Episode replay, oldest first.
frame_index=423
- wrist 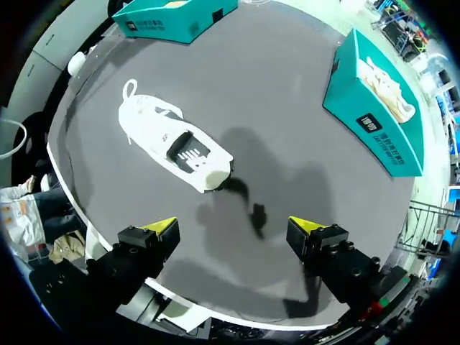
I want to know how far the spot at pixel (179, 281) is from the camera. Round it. 28 cm
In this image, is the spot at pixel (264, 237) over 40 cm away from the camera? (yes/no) no
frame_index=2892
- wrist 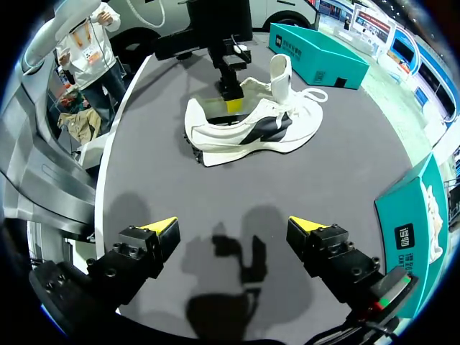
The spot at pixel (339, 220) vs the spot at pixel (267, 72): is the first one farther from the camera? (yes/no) no
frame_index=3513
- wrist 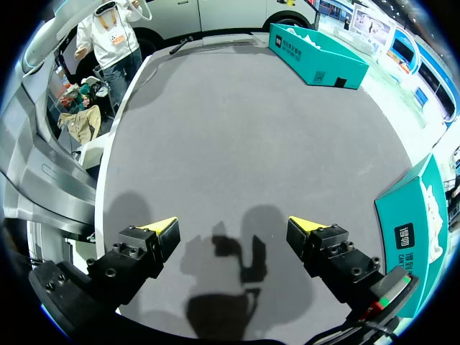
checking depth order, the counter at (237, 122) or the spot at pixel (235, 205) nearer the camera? the spot at pixel (235, 205)
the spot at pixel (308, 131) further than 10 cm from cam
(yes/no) yes
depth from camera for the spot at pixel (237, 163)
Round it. 29 cm
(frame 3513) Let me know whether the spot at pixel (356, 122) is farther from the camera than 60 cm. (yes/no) no
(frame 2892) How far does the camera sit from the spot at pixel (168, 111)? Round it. 37 cm
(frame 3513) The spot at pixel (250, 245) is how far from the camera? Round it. 22 cm
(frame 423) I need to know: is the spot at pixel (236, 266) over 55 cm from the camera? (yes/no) no
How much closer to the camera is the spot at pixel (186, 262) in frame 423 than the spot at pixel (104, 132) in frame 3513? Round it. 110 cm
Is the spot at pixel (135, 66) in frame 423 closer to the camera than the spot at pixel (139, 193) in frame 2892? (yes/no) no
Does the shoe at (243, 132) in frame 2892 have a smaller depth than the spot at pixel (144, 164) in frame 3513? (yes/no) yes
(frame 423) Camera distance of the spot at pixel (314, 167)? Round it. 30 cm
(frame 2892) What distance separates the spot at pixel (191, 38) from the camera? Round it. 11 cm
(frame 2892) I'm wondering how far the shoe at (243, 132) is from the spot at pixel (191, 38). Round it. 15 cm
